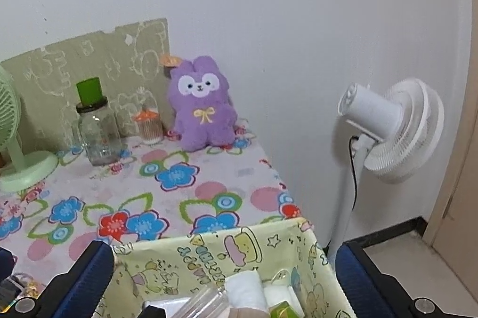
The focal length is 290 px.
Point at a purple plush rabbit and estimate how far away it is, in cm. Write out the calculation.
Location: (203, 103)
Edge pixels: (172, 107), (231, 99)
Apparent span = sqrt((231 - 172)**2 + (107 - 99)**2) = 60 px
Real span ~ 13.1 cm
Depth = focal length * real span / apparent span = 290 * 13.1 / 60 = 63.3 cm
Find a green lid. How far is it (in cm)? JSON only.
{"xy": [89, 92], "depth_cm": 53.3}
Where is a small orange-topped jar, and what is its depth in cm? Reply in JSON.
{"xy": [149, 124], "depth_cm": 63.5}
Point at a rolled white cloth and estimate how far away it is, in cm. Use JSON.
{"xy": [245, 289], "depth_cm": 24.5}
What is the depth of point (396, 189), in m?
1.019
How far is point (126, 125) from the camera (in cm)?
71.4
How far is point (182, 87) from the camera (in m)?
0.610
